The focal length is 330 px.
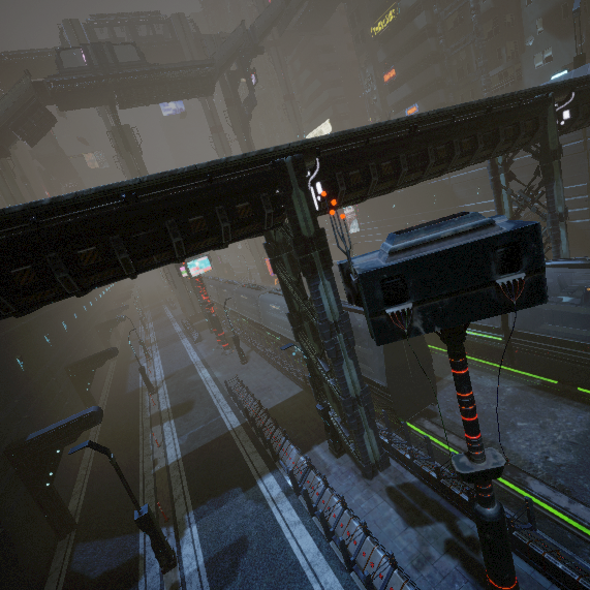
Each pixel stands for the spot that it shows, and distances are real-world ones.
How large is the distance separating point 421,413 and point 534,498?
623 centimetres

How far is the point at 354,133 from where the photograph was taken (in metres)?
10.2

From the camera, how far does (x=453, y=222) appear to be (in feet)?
16.1

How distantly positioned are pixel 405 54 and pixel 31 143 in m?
47.4

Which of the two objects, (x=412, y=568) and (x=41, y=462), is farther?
(x=41, y=462)

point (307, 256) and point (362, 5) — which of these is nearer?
point (307, 256)

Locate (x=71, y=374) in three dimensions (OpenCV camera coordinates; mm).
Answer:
(-16636, 5948, 24637)

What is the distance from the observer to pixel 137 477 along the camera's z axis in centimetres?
1728

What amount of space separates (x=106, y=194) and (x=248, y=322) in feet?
88.4

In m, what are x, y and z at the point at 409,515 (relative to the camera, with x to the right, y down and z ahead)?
(3.83, 7.34, 10.88)

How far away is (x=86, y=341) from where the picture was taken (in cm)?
3393

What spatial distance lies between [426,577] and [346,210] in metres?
49.4

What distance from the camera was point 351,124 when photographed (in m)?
67.3

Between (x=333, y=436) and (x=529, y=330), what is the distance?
11.3 metres

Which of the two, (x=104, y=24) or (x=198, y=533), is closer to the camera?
(x=198, y=533)

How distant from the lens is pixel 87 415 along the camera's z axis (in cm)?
1466

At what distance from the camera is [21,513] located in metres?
13.0

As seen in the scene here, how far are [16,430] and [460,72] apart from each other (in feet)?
184

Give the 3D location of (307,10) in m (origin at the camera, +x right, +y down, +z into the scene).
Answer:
(1.94, -44.11, 52.16)

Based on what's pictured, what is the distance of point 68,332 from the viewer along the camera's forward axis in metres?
30.2

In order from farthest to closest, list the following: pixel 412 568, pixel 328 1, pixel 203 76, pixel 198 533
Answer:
pixel 328 1 → pixel 203 76 → pixel 198 533 → pixel 412 568

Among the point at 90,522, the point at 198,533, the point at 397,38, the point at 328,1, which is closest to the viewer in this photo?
the point at 198,533

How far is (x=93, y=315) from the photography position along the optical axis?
142ft
